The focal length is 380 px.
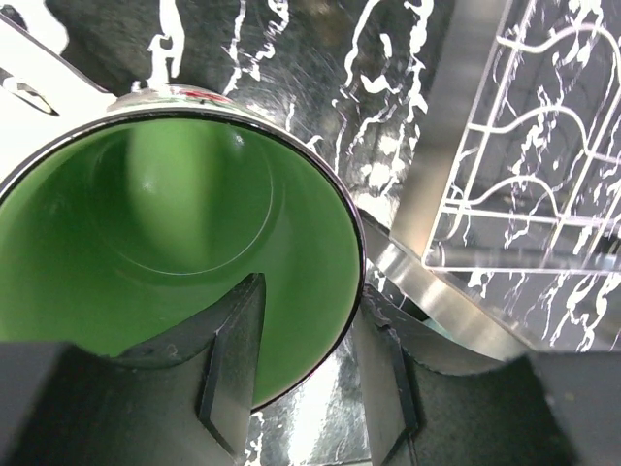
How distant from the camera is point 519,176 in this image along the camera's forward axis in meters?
0.269

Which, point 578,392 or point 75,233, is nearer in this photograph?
point 578,392

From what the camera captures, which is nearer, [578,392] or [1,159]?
[578,392]

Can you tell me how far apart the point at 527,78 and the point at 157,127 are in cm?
22.5

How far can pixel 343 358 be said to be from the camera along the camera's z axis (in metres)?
0.283

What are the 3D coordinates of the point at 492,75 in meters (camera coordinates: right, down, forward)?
(0.111, -0.099, 0.231)

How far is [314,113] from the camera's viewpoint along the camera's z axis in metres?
0.204

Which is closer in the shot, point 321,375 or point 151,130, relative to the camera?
point 151,130

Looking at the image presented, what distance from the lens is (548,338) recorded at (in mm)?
363

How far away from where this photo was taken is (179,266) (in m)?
0.190

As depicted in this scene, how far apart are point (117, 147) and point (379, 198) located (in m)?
0.148

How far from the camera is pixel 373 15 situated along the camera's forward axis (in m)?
0.194

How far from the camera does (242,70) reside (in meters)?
0.184

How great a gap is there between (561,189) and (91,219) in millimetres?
315

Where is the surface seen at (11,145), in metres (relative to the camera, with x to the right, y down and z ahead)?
(-0.133, -0.041, 0.166)

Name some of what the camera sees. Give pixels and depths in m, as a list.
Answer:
- green-lined mug (175,223): 0.187 m

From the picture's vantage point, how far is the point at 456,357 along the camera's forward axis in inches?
2.78

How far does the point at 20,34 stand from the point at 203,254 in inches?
4.67
